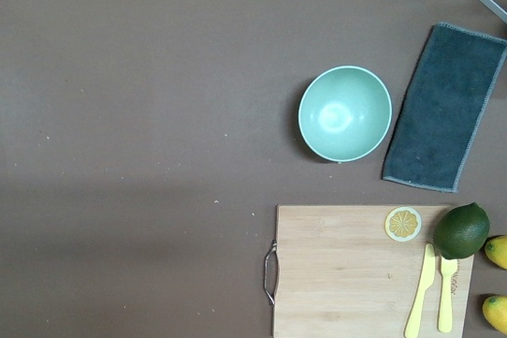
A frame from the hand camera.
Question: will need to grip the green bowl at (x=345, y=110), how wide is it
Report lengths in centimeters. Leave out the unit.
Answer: 13.4

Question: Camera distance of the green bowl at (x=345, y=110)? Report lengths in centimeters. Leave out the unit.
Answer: 55.3

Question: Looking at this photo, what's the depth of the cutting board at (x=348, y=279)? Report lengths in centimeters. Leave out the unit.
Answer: 60.7

